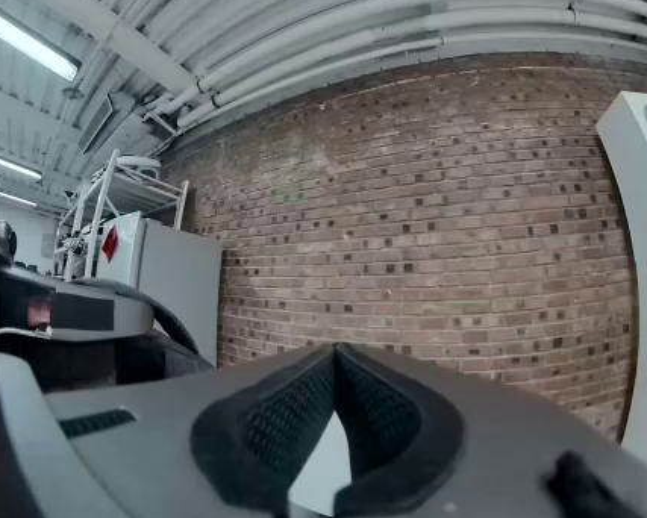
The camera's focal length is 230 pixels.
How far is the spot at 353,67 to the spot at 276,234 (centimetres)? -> The spot at 353,67 and the spot at 276,234 sit about 120.7 cm from each other.
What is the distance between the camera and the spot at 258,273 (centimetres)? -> The spot at 258,273 has a depth from the camera of 129.3 cm.
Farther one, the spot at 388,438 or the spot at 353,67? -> Seen from the camera, of the spot at 388,438 and the spot at 353,67 the further one is the spot at 353,67.
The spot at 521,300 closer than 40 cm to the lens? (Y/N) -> N.
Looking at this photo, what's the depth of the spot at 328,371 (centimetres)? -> The scene depth at the spot at 328,371 is 10.3 cm.
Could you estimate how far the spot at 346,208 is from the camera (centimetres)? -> From the lens, the spot at 346,208 is about 110.8 cm away.
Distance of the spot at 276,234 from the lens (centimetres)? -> The camera's distance to the spot at 276,234 comes out to 127.1 cm.
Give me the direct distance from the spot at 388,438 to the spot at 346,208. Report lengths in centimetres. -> The spot at 388,438 and the spot at 346,208 are 108.8 cm apart.
